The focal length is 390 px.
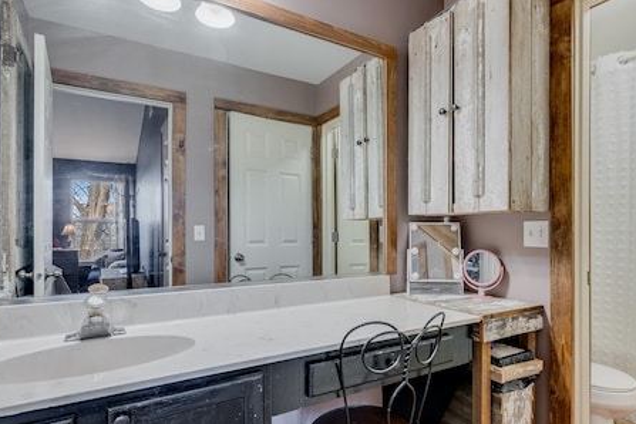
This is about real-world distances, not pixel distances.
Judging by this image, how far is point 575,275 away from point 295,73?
1.48 metres

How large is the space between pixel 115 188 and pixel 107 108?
0.28 meters

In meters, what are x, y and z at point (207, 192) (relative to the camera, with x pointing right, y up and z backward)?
(-0.43, 0.07, -1.61)

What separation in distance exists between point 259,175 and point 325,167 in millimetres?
326

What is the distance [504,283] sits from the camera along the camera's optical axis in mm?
1819

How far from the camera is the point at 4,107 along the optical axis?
136 centimetres

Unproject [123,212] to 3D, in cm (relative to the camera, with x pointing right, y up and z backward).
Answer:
(-68, -1, -147)

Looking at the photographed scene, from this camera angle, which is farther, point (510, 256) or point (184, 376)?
point (510, 256)

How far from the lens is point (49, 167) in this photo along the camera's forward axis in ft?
4.57

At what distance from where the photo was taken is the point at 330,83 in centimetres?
192

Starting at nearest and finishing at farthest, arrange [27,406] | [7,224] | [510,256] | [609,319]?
[27,406] → [7,224] → [510,256] → [609,319]

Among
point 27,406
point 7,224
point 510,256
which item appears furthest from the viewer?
point 510,256

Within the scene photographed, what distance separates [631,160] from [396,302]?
166 centimetres

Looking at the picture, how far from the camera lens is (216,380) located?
0.98 m

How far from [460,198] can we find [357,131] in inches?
23.8

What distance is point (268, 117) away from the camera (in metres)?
1.79

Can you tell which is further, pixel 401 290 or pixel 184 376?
pixel 401 290

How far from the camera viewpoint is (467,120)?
1.67 m

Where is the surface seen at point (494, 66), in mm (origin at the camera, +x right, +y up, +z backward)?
(715, 584, -1557)

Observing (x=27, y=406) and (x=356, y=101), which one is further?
(x=356, y=101)

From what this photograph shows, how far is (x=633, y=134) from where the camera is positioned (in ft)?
6.99

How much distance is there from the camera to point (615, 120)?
7.31ft

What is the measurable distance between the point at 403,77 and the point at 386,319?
129cm
